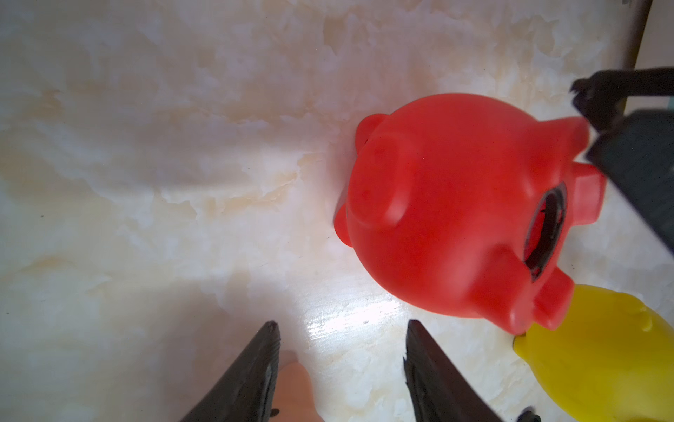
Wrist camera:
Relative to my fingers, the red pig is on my right.
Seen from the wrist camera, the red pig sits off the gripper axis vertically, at 5.2 centimeters up.
